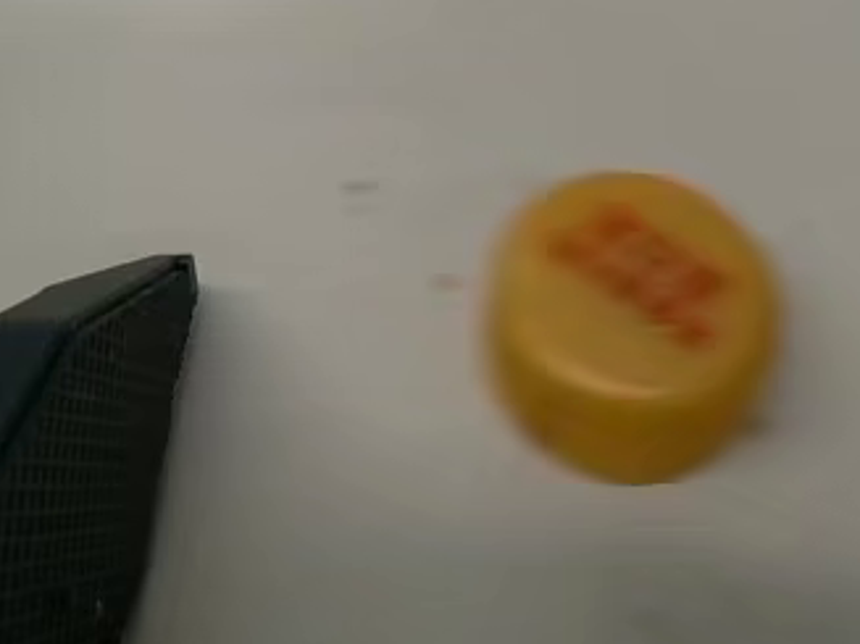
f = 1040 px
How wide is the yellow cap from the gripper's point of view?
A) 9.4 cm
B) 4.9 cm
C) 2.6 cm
C) 2.6 cm
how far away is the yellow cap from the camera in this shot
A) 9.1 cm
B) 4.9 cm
A) 9.1 cm
